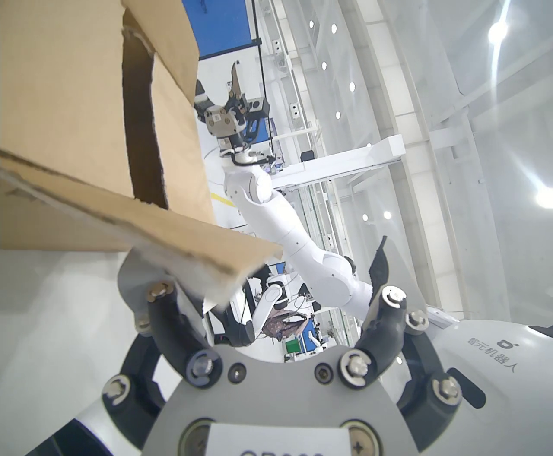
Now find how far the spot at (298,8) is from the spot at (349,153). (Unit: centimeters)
657.3 cm
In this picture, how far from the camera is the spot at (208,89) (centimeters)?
297.2 cm
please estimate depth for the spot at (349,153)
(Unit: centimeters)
762.9 cm
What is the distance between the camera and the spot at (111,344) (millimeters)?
266 mm
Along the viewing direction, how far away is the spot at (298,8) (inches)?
313.2 in
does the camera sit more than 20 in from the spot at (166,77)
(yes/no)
No
